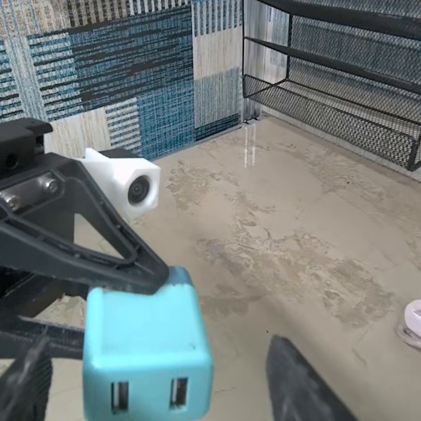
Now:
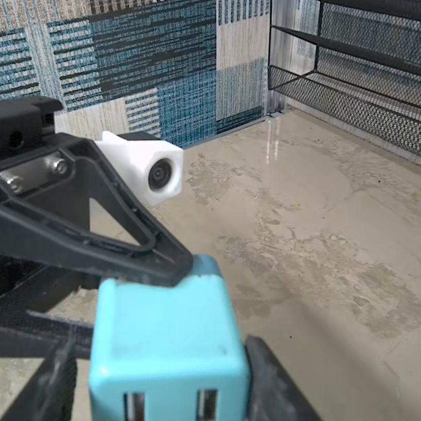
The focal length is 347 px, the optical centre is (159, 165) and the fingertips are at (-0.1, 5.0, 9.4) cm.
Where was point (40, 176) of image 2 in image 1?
[34, 195]
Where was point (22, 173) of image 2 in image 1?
[18, 192]
